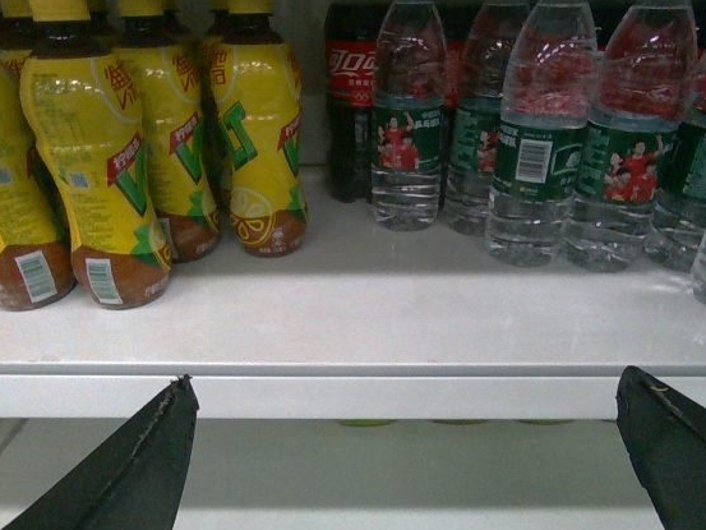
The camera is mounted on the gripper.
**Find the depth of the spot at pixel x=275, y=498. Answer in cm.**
approx. 51.6 centimetres

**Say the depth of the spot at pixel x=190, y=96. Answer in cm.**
approx. 38.0 centimetres

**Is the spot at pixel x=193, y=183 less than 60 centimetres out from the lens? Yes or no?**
yes

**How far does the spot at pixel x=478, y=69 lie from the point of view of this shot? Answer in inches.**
approx. 16.5 inches

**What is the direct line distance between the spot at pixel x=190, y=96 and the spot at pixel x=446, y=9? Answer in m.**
approx. 0.227 metres

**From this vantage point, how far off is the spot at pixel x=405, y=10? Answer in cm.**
approx. 41.2 centimetres

